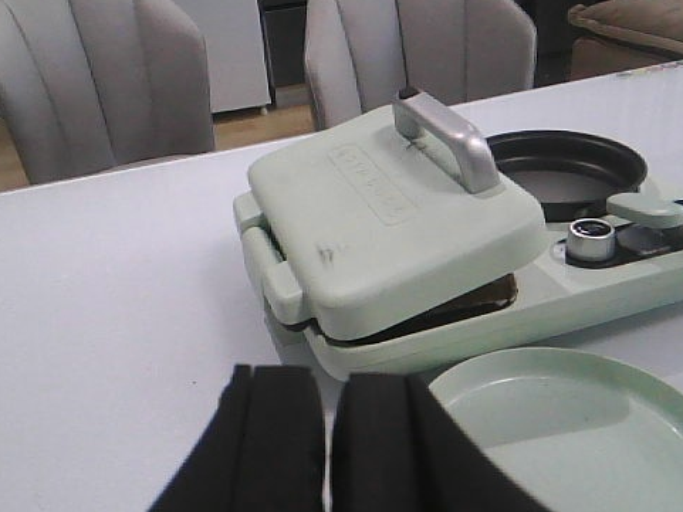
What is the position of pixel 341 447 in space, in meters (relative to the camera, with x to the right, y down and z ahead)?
(0.000, 0.027, 0.098)

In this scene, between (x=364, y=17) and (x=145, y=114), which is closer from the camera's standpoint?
(x=364, y=17)

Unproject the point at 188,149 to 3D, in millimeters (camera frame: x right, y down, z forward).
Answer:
(-389, -270, 1766)

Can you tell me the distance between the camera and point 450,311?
468mm

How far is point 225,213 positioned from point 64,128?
1037 mm

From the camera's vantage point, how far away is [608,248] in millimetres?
506

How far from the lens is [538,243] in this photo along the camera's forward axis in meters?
0.452

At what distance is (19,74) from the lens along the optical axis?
4.955 feet

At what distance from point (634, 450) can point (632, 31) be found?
5.185 ft

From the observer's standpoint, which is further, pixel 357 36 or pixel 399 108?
pixel 357 36

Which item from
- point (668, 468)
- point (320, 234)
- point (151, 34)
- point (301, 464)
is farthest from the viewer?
point (151, 34)

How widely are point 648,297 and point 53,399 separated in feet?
1.443

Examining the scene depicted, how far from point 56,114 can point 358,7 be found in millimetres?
742

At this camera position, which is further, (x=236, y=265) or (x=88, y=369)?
(x=236, y=265)

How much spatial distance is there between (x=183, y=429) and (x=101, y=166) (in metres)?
1.379

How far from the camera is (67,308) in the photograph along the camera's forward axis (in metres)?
0.624

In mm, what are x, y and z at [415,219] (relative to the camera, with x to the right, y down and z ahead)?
(50, -25, 472)

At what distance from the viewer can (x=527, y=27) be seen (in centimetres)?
138.5

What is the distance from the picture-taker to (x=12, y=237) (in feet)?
2.483

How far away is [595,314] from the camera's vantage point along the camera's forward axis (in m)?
0.497

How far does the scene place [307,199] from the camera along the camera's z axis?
537mm

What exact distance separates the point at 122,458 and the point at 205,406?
65mm

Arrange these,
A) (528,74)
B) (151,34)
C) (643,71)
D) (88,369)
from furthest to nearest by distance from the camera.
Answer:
(151,34) → (528,74) → (643,71) → (88,369)
